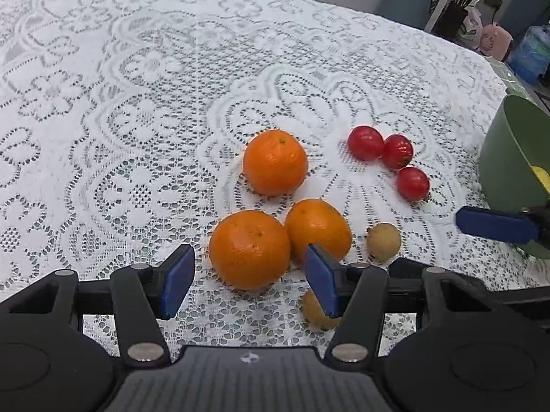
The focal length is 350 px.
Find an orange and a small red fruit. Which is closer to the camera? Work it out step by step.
Orange: at (248, 245), depth ≈ 18.4 cm
Small red fruit: at (364, 140), depth ≈ 28.4 cm
Compare the depths: 18.4 < 28.4
Closer to the camera: orange
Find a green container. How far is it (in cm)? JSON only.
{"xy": [514, 182], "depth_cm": 24.3}
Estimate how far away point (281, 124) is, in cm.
30.3
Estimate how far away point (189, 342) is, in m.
0.177
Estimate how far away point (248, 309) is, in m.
0.197
